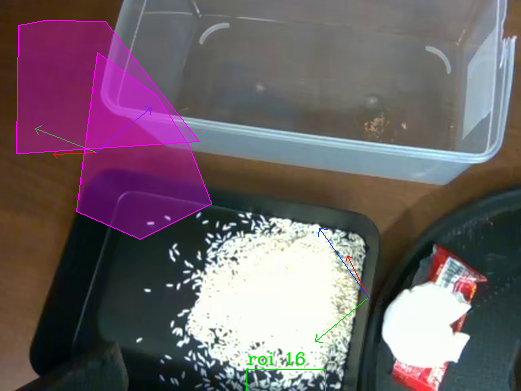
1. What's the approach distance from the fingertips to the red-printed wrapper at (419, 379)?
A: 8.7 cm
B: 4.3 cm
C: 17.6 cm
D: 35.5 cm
C
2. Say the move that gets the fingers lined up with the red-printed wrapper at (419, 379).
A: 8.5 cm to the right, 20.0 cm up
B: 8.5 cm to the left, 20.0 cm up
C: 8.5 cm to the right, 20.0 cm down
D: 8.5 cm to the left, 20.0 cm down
C
